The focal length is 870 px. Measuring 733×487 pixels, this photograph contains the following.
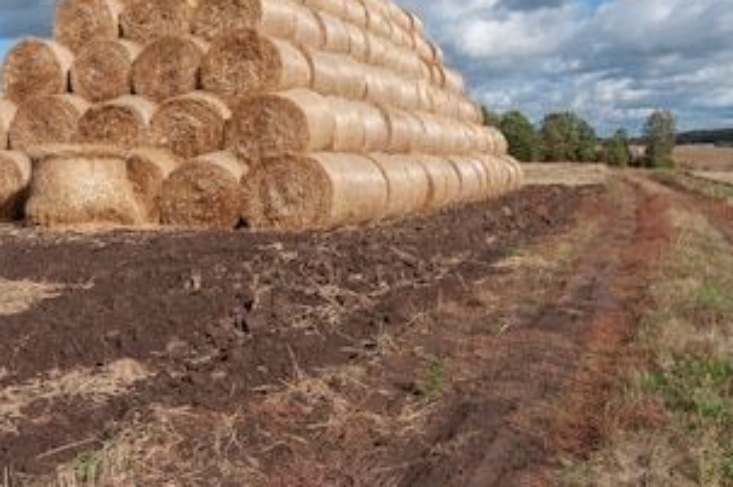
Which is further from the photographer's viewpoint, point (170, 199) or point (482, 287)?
point (170, 199)

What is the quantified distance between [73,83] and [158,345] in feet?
36.5

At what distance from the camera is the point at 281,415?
5533 millimetres

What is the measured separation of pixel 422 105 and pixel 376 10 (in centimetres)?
272

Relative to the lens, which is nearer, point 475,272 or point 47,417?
point 47,417

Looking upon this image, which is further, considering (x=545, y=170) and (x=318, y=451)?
(x=545, y=170)

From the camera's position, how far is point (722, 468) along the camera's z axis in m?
4.55

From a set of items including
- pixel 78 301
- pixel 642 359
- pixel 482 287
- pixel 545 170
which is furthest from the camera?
pixel 545 170

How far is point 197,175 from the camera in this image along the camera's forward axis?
13975 mm

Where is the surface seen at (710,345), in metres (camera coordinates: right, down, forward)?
(2.66, 0.77, 6.93)

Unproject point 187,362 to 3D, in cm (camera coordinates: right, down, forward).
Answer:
(-134, 87, 660)

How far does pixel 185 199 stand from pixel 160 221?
0.71 metres

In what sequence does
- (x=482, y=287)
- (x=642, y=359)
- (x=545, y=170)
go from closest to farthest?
(x=642, y=359) → (x=482, y=287) → (x=545, y=170)

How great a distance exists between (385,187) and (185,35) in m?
4.65

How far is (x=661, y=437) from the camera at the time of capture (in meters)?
4.96

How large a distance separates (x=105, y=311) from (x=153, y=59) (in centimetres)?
888

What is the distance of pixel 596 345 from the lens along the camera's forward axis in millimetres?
7311

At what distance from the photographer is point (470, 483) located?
4.53 metres

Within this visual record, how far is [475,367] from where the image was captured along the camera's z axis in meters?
6.74

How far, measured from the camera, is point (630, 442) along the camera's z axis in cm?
489

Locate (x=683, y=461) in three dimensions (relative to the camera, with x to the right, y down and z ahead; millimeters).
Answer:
(1614, 1094, 4636)

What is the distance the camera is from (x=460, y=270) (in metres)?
11.2

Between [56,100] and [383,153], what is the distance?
6336 mm
